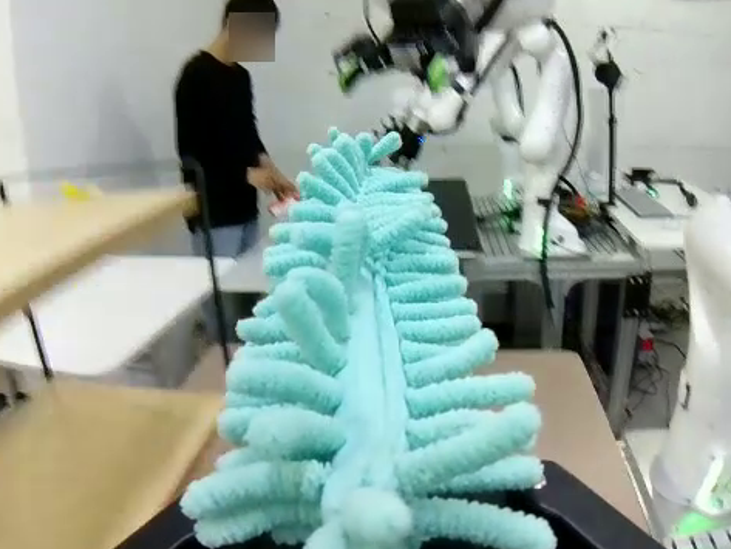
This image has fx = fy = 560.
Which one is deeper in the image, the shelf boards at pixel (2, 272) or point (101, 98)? Point (101, 98)
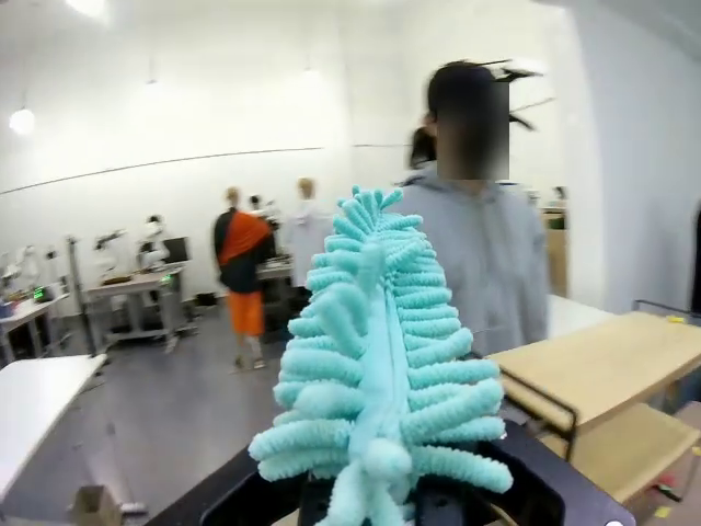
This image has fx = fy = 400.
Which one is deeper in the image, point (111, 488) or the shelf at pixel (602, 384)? Point (111, 488)
